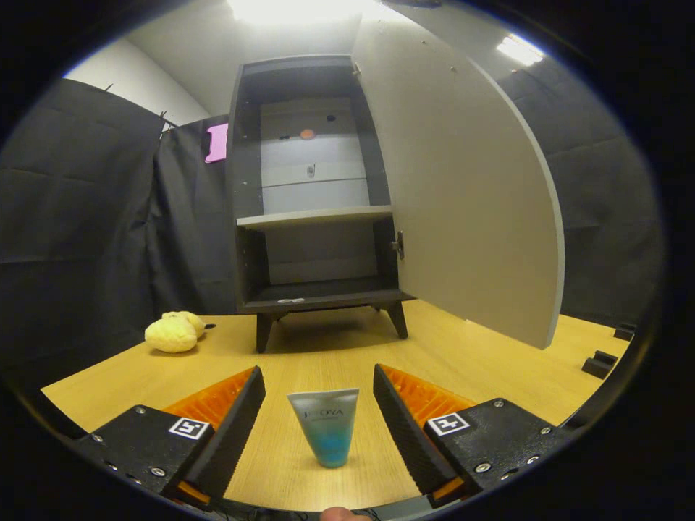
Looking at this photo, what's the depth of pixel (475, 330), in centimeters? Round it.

Maybe 51 centimeters.

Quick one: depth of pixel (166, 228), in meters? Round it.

It's roughly 0.80 meters from the lens.

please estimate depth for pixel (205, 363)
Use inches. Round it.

Maybe 15 inches.

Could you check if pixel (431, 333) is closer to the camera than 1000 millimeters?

yes

